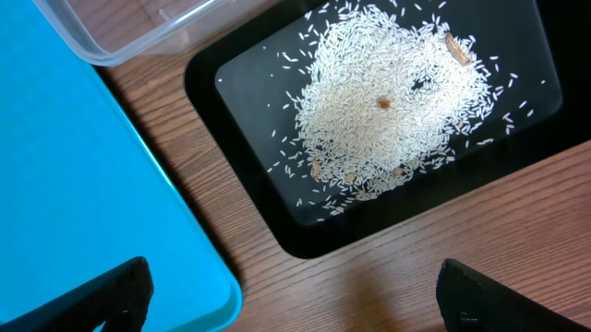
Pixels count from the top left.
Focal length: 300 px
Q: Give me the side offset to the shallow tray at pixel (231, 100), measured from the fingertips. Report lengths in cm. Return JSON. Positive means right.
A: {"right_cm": -5.5}
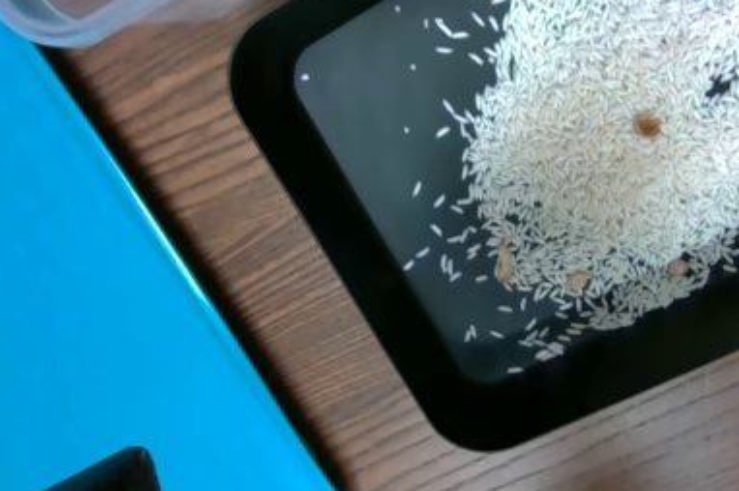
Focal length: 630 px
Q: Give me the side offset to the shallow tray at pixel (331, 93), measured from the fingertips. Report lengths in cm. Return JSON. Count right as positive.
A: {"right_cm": -5.2}
